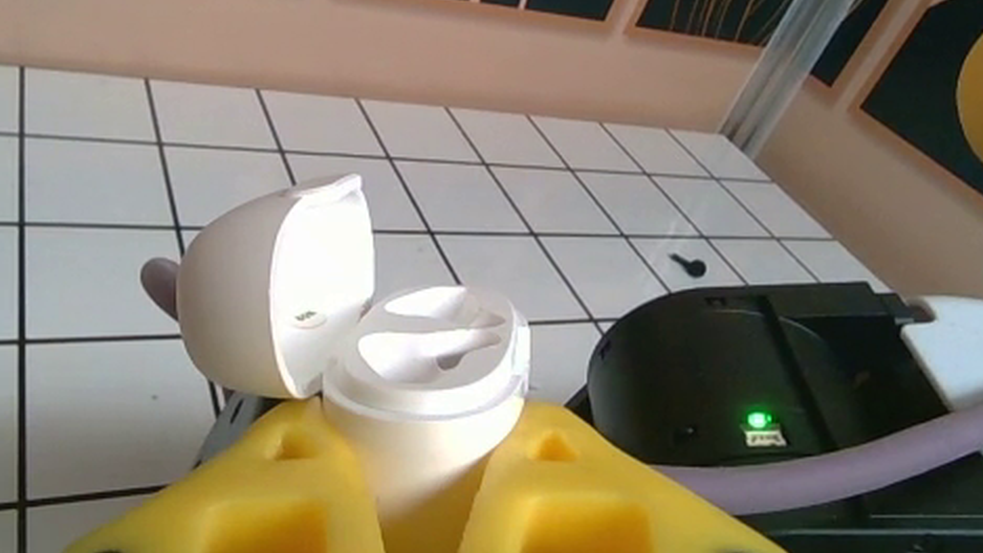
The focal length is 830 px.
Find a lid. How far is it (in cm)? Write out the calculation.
Position in the image: (279, 271)
Edge pixels: (269, 196), (285, 396)
Size in the image = √((285 - 269)² + (396 - 196)²) = 201 px
Real size ≈ 2.2 cm
Distance from the camera = focal length · real size / size in the image = 830 · 2.2 / 201 = 9.1 cm
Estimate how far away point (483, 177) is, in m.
0.756
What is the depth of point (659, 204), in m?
0.818
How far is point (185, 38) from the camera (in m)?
0.718
